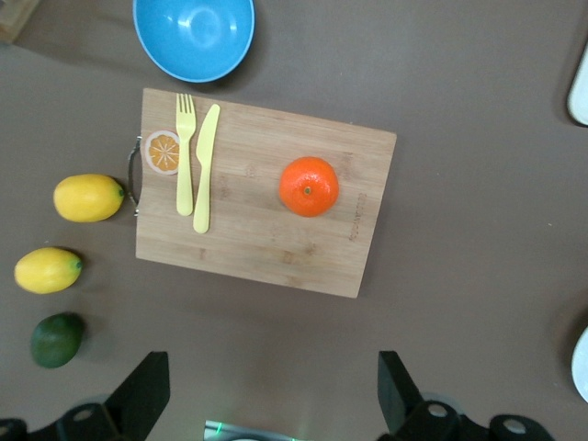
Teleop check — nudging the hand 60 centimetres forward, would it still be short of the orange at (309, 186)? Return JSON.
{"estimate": false}
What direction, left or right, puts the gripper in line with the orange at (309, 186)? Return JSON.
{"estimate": "right"}
